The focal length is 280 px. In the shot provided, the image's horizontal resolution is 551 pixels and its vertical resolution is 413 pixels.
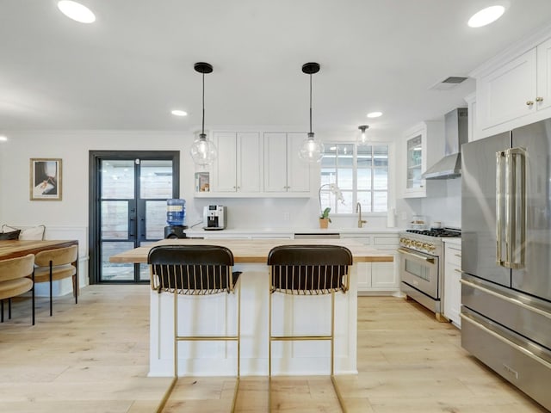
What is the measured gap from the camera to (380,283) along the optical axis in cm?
383

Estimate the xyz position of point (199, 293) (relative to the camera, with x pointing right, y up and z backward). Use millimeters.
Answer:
(-471, -540, -1719)

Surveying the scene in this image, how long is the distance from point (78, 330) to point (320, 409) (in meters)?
2.47

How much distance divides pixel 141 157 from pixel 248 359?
3535 millimetres

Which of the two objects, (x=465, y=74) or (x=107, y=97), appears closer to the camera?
(x=465, y=74)

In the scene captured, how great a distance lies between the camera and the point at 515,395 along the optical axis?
1.83 metres

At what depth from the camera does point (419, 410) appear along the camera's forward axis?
1692 mm

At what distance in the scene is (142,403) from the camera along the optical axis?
1.73 meters

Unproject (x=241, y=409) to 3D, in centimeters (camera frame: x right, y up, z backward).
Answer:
(-21, -124, -169)

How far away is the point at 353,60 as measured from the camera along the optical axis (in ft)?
7.16

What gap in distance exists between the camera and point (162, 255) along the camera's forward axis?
161 cm

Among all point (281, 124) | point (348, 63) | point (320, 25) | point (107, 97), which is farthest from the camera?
point (281, 124)

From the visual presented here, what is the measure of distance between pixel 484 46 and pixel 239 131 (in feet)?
9.45

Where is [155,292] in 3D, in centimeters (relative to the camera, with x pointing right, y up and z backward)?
(-85, -61, -196)

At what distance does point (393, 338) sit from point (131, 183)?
416 centimetres

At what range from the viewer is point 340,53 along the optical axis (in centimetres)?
208

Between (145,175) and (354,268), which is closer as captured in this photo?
(354,268)

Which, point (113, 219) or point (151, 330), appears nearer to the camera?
point (151, 330)

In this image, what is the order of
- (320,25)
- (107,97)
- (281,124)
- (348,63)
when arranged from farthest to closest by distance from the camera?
(281,124) → (107,97) → (348,63) → (320,25)

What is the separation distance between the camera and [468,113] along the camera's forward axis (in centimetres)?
291

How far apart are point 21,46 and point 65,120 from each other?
1.99 m

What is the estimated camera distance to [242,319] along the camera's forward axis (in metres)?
2.01

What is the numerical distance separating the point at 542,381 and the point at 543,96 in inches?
68.7
